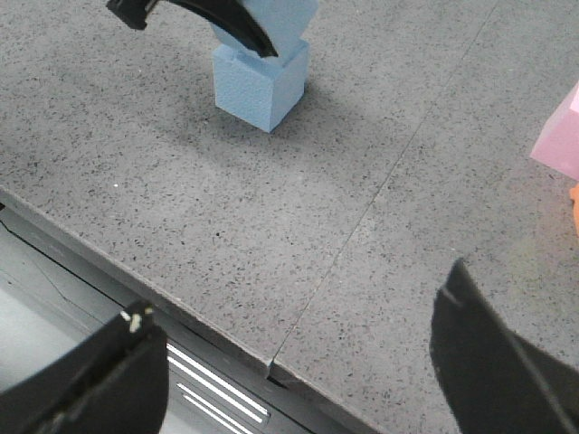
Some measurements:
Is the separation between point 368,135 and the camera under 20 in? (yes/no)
yes
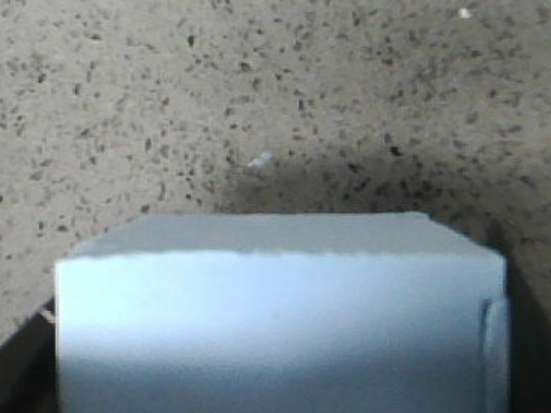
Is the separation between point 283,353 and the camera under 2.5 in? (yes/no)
no
